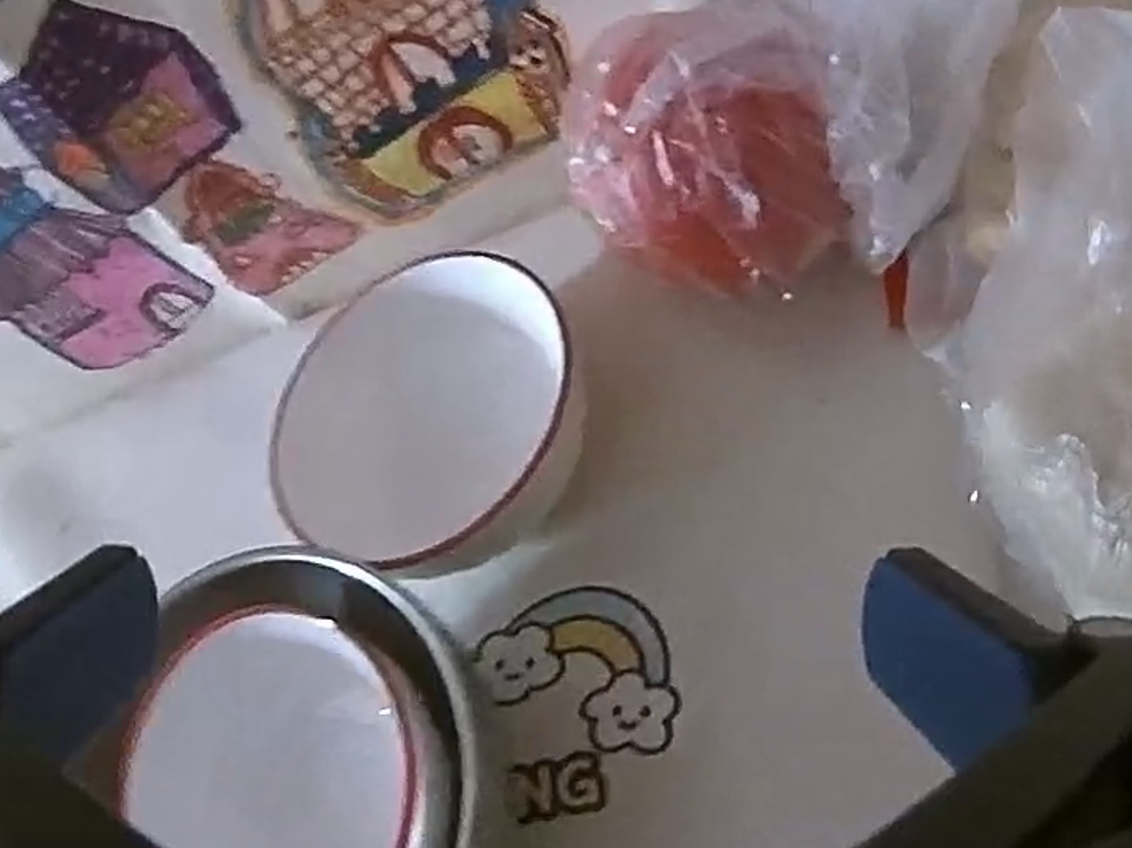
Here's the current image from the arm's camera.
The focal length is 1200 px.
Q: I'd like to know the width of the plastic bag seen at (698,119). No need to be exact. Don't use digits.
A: six centimetres
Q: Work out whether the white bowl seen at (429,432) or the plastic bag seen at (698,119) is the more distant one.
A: the white bowl
